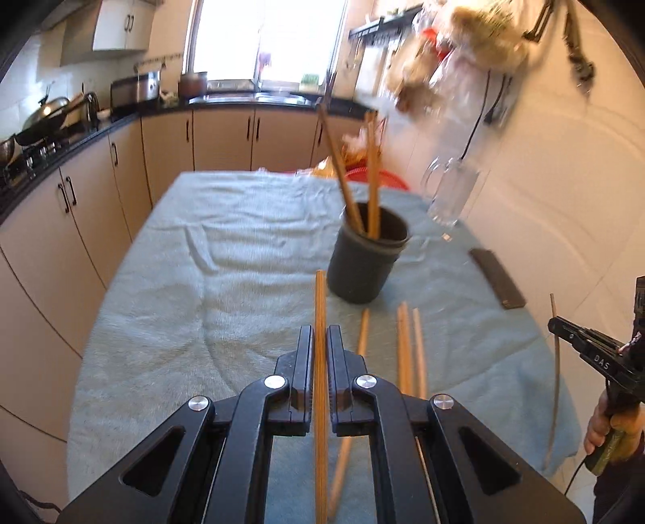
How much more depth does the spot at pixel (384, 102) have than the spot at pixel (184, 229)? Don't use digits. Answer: eighty-one centimetres
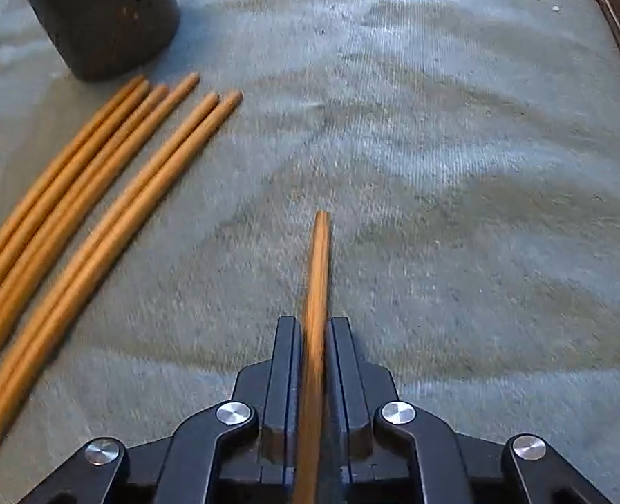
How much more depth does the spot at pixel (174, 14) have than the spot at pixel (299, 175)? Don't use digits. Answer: four centimetres
